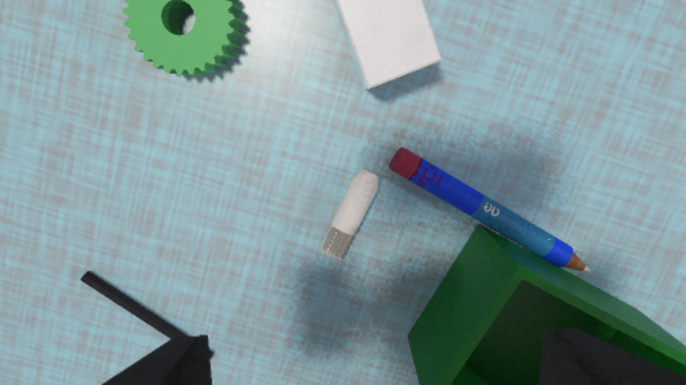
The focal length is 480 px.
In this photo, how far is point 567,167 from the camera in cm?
24.1

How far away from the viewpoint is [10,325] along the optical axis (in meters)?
0.261

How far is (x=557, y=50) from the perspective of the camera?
22.9cm

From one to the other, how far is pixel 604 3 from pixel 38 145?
28.3 cm

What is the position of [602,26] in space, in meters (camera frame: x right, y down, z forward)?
(0.121, -0.078, 0.227)

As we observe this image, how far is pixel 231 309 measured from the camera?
0.259 meters

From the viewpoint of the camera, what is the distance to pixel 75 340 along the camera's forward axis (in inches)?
10.37

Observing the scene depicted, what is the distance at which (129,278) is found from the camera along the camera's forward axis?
0.255 meters

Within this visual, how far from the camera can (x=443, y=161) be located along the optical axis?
241 millimetres

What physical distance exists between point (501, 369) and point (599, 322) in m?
0.057

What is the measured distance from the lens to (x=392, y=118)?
0.775 feet

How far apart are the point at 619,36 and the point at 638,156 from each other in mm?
59

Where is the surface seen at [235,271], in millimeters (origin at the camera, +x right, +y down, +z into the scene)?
(-58, 42, 254)

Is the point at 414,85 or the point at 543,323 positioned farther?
the point at 543,323

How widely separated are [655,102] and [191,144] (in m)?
0.228

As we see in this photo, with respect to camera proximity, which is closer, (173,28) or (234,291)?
(173,28)
